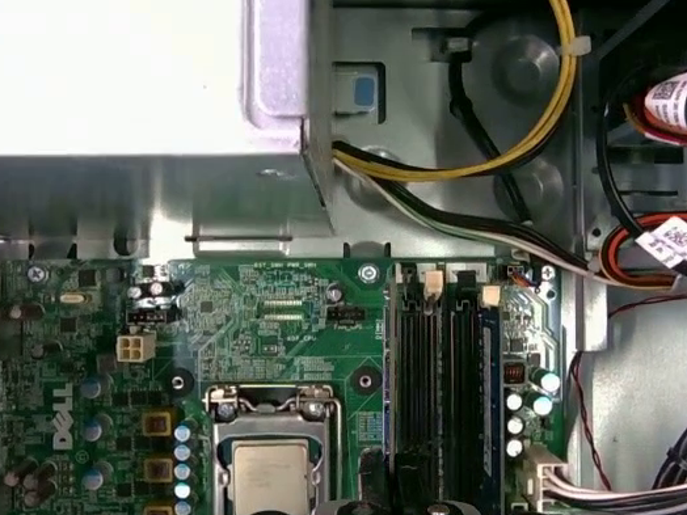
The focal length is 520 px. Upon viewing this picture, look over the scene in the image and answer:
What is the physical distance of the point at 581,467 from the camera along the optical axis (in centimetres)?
21.7

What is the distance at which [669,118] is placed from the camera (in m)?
0.157

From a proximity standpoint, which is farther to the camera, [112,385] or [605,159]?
[112,385]

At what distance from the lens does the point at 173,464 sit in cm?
20.3

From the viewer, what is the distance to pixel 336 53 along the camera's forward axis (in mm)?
227

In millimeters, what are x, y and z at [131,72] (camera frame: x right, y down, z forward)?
(-28, -25, 70)

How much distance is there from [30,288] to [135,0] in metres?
0.180

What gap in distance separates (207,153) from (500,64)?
0.632 feet

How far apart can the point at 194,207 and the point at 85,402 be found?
0.426 feet

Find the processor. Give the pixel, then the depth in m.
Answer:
[270,476], 0.203 m

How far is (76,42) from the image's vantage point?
70 mm

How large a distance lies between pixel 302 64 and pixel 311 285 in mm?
148

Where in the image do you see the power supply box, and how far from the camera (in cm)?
(100, 57), 7.0 cm

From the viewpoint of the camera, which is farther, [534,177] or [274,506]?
[534,177]

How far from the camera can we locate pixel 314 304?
0.212 m

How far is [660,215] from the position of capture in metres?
0.174

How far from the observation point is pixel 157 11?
2.76 inches

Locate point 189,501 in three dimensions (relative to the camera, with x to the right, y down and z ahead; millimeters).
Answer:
(-61, 97, 204)
